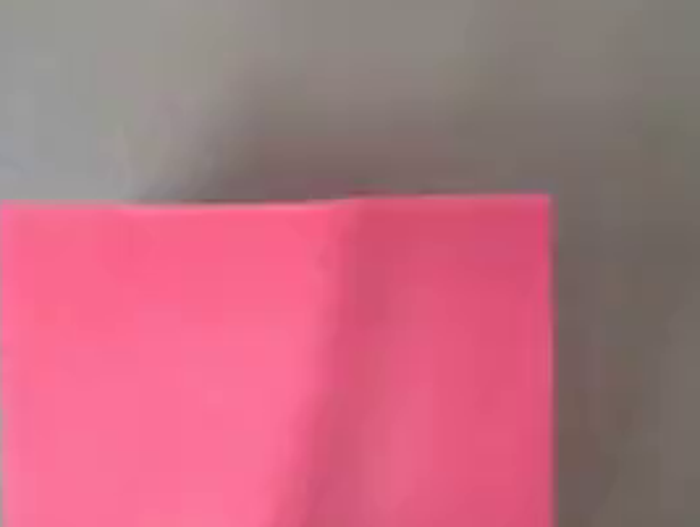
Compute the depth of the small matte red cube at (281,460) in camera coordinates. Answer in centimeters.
10.3

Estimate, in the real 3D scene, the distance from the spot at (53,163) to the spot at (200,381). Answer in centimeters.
8.0

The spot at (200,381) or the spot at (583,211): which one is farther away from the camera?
spot at (583,211)

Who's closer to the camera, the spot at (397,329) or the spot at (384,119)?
spot at (397,329)

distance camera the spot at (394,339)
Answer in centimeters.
10.3

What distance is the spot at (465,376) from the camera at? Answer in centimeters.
10.3

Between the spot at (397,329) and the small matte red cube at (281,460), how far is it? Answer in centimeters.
1.8

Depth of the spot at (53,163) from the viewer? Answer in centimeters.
17.0

